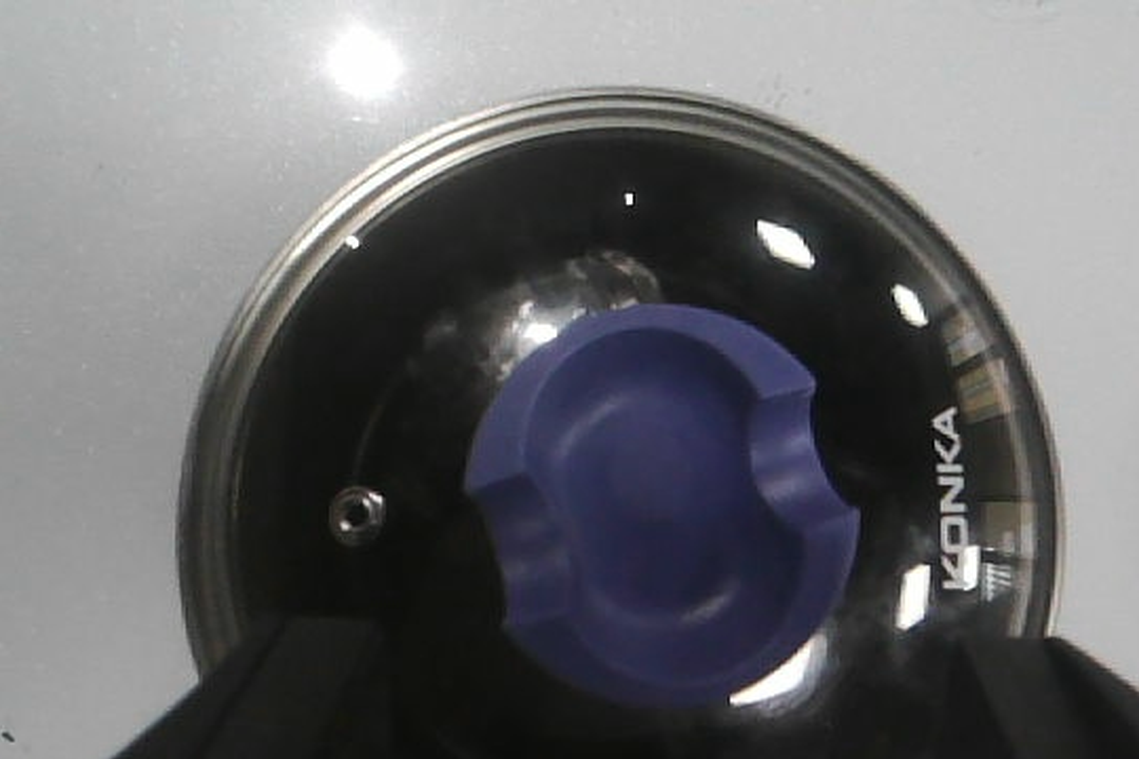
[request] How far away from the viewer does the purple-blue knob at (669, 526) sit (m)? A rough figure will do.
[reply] 0.16
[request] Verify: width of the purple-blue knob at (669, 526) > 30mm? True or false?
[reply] true
